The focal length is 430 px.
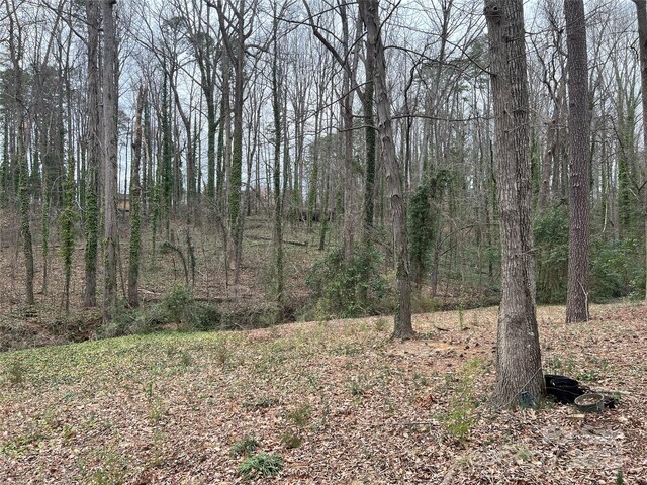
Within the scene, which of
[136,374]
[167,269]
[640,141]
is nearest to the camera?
[136,374]

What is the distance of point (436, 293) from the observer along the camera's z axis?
57.7ft

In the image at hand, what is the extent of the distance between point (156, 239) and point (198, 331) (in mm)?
12736

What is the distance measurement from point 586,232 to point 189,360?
8.20 m

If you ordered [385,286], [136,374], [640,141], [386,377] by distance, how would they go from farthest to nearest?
[640,141] > [385,286] > [136,374] > [386,377]

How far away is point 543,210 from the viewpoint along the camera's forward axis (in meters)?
16.9

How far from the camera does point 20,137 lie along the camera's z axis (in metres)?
15.6

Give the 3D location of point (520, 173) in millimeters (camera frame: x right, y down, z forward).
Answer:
(1842, -649, 4070)

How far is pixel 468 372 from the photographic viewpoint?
556cm

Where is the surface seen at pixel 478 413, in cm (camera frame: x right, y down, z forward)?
(146, 161, 408)

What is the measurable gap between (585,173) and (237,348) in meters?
8.02

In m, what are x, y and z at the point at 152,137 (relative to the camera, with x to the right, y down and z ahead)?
(-12.37, -7.55, 31.38)

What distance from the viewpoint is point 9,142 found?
89.1 feet

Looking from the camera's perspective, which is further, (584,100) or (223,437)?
(584,100)

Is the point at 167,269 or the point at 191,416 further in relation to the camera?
the point at 167,269

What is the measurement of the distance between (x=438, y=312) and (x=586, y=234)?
21.3 ft

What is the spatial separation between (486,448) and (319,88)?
25.1 metres

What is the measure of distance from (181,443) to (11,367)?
6.50m

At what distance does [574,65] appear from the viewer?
846 cm

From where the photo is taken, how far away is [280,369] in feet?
23.0

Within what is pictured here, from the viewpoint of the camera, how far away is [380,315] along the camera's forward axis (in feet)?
46.0

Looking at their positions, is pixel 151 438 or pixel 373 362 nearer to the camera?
pixel 151 438

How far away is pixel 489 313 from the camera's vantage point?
13.1 metres
